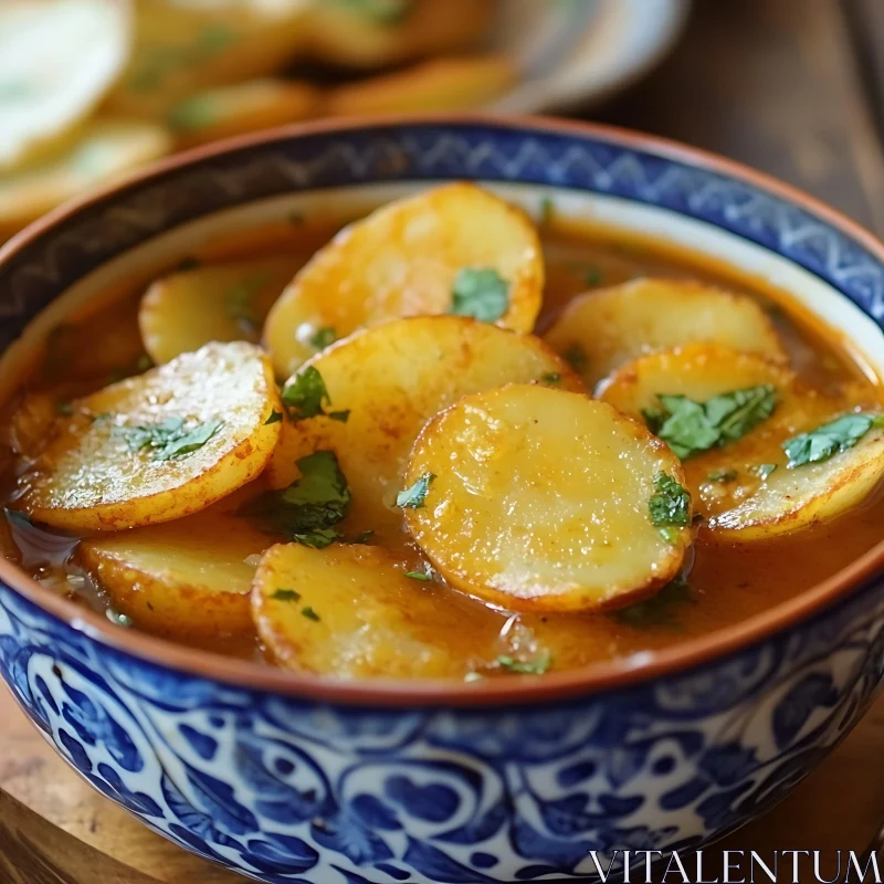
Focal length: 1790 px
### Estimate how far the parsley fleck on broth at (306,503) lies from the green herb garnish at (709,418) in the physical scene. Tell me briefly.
Somewhere around 3.0 inches.

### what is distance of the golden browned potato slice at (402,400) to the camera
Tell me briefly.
It's 12.7 inches away.

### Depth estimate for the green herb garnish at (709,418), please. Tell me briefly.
12.9 inches from the camera.

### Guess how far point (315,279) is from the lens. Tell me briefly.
About 14.2 inches from the camera.

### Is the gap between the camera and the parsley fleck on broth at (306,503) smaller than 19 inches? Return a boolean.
True

